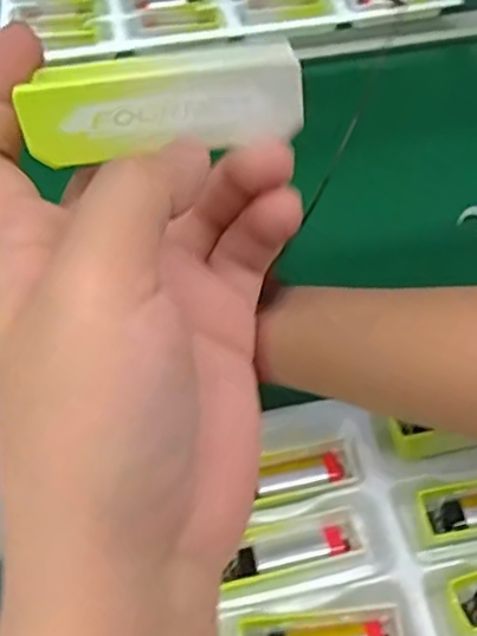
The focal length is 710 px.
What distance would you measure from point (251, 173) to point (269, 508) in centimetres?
23.5

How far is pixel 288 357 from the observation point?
1.081ft

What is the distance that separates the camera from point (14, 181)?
7.92 inches

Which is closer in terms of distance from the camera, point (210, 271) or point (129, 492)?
point (129, 492)

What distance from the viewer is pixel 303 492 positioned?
387 millimetres

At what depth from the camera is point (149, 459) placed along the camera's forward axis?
6.06 inches

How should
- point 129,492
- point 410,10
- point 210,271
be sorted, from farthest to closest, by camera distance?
point 410,10, point 210,271, point 129,492

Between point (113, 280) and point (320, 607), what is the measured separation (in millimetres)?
257

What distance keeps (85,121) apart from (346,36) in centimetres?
59.9

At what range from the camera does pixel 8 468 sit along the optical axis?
6.42 inches

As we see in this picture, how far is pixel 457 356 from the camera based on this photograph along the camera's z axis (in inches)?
11.94

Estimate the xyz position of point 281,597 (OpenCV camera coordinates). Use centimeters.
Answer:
(2.2, 14.1, 35.3)

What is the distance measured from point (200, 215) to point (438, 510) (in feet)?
0.809

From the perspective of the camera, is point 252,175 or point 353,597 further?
point 353,597

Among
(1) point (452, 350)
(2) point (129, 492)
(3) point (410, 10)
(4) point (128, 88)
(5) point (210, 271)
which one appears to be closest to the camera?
(2) point (129, 492)

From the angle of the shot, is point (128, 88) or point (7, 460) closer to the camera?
point (7, 460)

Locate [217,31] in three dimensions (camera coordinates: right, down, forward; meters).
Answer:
(-0.021, -0.286, 0.713)

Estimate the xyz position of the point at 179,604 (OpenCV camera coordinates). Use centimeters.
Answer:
(-1.4, 6.9, 17.0)

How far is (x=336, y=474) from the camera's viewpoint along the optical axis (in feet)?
1.283

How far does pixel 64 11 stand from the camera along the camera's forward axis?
736 millimetres

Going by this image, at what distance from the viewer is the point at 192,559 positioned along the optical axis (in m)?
0.172

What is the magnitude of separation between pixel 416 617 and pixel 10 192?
275 millimetres

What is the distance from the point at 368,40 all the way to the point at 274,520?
535 mm
